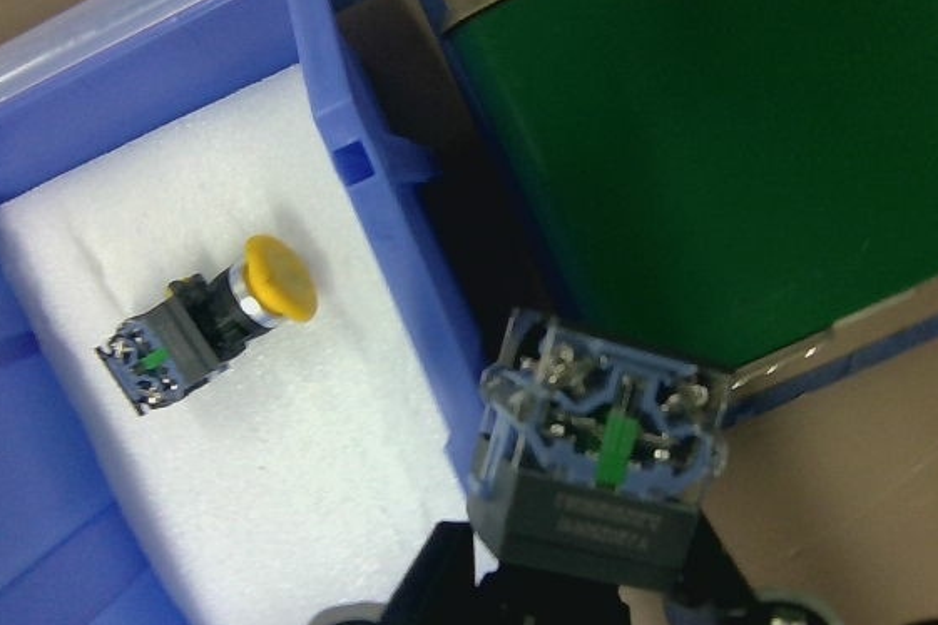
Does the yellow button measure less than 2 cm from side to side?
Nope
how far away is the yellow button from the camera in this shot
That's 29.7 cm.
